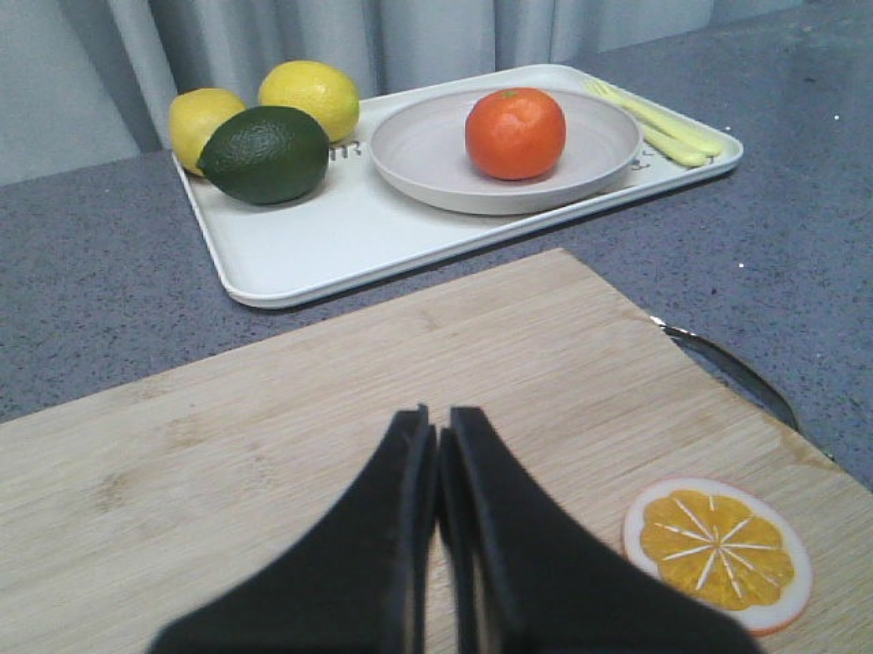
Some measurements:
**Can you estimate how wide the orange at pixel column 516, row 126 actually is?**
0.067 m

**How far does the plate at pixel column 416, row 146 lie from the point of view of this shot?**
0.544 m

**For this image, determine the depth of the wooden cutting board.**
0.261 m

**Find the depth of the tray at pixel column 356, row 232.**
0.436 m

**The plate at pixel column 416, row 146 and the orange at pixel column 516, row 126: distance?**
0.125 m

